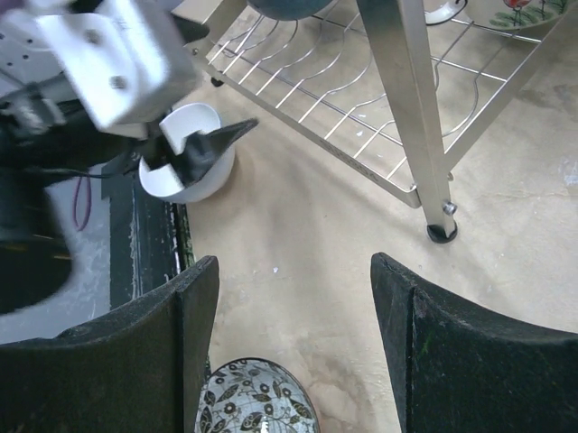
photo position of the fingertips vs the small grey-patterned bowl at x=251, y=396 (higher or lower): higher
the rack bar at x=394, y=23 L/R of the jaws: right
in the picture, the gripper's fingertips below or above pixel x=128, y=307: above
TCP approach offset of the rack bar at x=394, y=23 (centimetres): 4
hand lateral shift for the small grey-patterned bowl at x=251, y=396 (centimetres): left 4
